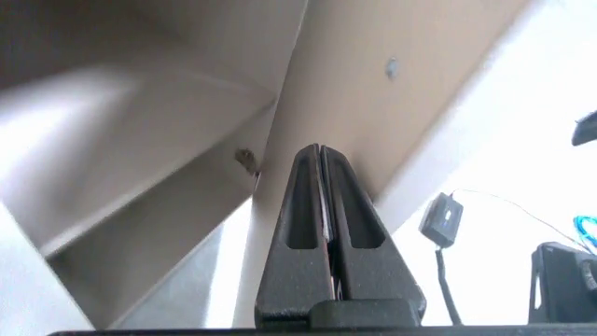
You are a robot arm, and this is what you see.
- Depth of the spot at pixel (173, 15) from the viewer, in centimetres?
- In this image, the depth of the spot at pixel (173, 15) is roughly 51.2 centimetres.
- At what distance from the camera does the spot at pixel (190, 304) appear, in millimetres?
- In this image, the depth of the spot at pixel (190, 304) is roughly 645 millimetres.
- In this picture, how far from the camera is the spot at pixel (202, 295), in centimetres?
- In this image, the depth of the spot at pixel (202, 295) is roughly 66.5 centimetres.
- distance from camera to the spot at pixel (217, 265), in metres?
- The camera is separated from the spot at pixel (217, 265) by 0.709 metres.
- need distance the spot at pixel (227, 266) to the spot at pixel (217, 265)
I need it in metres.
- The spot at pixel (227, 266) and the spot at pixel (217, 265) are 0.022 metres apart.
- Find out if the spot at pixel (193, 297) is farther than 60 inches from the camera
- No
